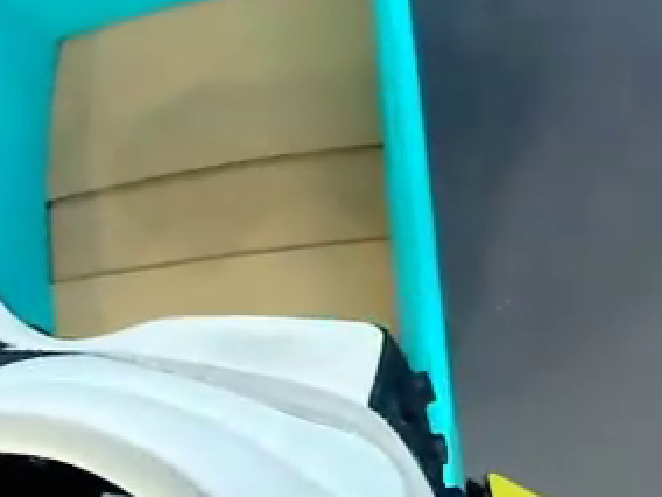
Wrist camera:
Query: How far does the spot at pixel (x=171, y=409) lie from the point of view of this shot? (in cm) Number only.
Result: 7.2
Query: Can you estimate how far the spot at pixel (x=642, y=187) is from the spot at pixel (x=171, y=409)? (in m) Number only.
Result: 0.386
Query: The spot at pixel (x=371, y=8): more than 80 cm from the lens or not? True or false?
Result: false
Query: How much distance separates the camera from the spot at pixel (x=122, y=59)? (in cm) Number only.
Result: 36.3
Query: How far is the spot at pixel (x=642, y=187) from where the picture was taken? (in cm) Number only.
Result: 33.6
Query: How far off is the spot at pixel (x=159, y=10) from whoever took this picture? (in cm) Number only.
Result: 36.3
